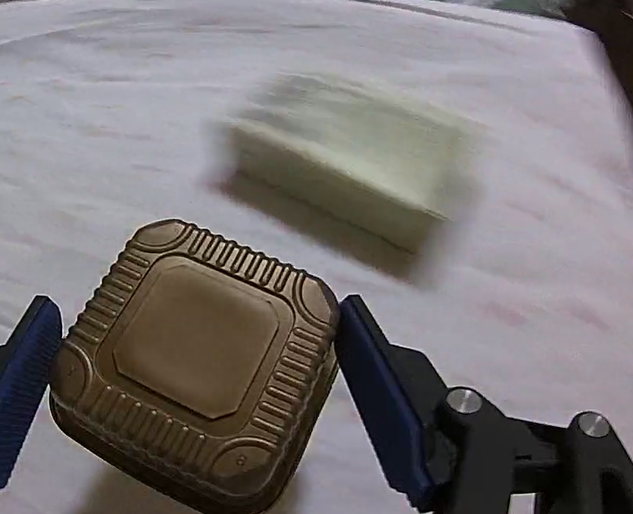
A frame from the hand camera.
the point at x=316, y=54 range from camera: 31.2 cm.
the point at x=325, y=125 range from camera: 23.2 cm.
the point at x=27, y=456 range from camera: 15.8 cm.
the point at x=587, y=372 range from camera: 19.5 cm.
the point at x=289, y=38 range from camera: 31.8 cm.
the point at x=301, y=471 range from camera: 16.9 cm.
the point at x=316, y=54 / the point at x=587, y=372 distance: 25.8 cm.
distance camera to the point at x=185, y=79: 29.9 cm.
